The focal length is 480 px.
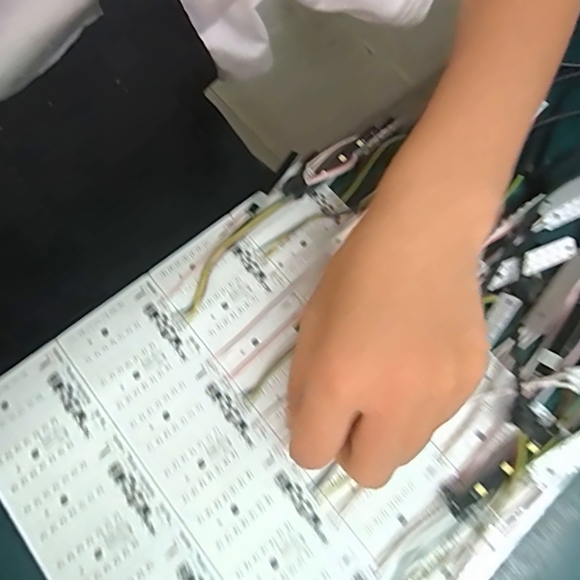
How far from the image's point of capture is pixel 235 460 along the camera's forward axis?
251mm

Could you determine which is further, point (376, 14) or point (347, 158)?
point (347, 158)

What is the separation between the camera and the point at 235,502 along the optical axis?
24.5 centimetres

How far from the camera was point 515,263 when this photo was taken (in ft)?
0.842

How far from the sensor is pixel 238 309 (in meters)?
0.274

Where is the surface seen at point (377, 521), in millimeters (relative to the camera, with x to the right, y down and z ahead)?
(44, 111, 238)

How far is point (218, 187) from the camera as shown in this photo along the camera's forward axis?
1.392 ft

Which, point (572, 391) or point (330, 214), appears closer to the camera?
point (572, 391)

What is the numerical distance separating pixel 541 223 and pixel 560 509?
154mm

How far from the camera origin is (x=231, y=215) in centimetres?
28.9

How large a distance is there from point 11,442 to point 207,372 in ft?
0.321

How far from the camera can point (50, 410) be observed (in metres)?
0.263

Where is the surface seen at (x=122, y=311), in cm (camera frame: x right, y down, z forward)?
(-9.0, 1.0, 27.7)

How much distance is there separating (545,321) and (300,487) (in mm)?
155

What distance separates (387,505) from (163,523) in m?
0.107

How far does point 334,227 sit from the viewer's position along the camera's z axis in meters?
0.283

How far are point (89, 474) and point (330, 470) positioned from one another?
11.7cm

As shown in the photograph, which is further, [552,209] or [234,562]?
[552,209]

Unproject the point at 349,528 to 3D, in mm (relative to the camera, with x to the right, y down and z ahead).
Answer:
(30, 114, 237)

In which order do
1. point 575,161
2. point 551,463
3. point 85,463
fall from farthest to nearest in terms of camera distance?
point 575,161 → point 85,463 → point 551,463

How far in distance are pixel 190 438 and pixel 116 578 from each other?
0.212ft

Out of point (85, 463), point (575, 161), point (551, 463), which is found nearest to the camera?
point (551, 463)

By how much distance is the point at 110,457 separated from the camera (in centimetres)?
25.4
